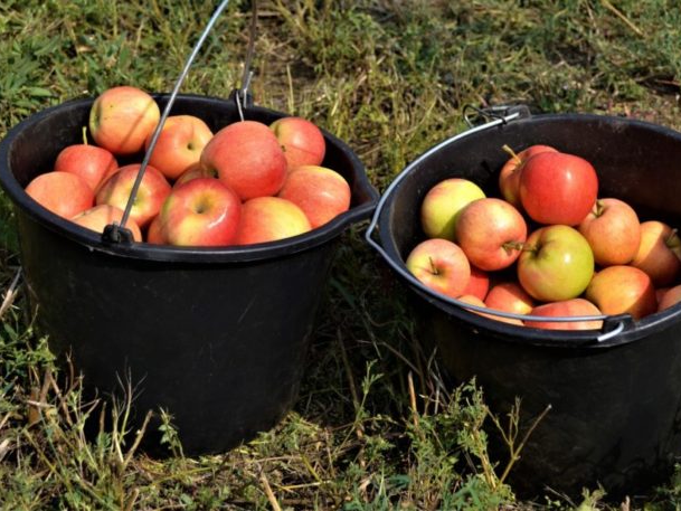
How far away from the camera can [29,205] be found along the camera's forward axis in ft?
7.90

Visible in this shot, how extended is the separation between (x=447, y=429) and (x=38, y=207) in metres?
1.11

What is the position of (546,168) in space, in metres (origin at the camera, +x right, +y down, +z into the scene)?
(0.55, -0.23, 2.77)

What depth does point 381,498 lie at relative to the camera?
258 cm

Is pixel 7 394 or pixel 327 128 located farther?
pixel 327 128

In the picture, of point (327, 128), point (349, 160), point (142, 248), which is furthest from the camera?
point (327, 128)

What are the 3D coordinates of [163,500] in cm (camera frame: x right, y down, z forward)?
(-44, 62, 263)

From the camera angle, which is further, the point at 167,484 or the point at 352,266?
the point at 352,266

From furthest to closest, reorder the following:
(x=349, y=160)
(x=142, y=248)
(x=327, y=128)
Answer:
(x=327, y=128) → (x=349, y=160) → (x=142, y=248)

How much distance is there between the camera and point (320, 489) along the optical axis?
2.69 meters

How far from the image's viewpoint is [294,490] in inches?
107

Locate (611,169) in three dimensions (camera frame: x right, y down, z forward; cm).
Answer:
(79, -25, 301)

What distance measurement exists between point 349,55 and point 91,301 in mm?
2087

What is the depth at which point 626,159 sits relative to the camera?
117 inches

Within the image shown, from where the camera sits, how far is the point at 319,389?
3079 millimetres

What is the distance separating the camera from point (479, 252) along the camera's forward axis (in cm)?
279

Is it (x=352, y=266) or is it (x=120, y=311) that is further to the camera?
(x=352, y=266)

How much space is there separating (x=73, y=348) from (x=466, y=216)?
1.08 metres

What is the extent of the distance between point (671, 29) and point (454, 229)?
2.07m

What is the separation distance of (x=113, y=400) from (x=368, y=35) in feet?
7.15

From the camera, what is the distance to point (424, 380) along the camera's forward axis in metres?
2.78

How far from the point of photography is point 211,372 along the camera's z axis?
8.52ft

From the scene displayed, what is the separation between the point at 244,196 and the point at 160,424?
631 mm
